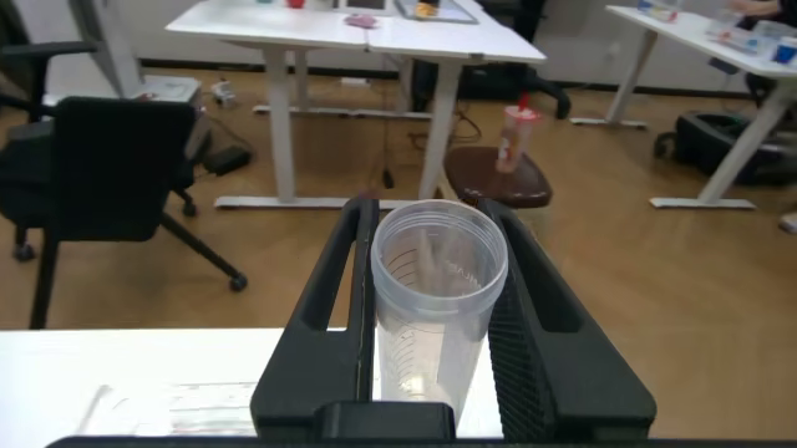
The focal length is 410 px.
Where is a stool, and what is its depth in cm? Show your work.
Position in the image: (471, 182)
Endpoints: (445, 158), (548, 205)
Size in pixels = √((548 - 445)² + (205 - 158)²) = 113 px
Real size ≈ 33.1 cm
Depth = focal length · real size / size in pixels = 410 · 33.1 / 113 = 120.1 cm
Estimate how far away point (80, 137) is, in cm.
77.6
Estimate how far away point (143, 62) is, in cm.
281.1
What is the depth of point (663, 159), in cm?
240.1
